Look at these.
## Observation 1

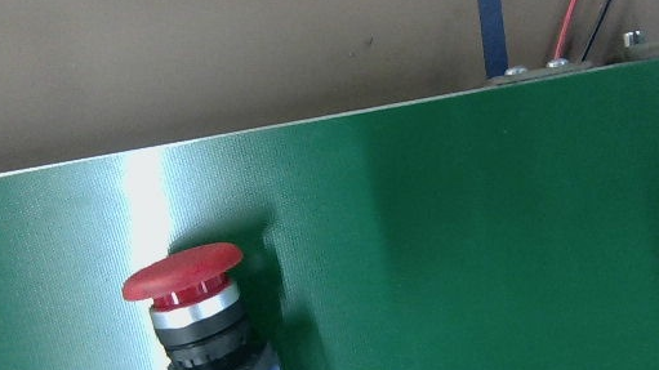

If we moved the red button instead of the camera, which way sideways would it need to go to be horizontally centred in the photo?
right
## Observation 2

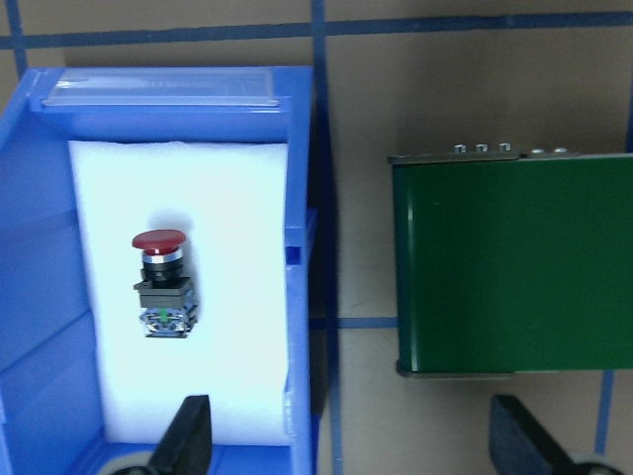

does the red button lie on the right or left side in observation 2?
left
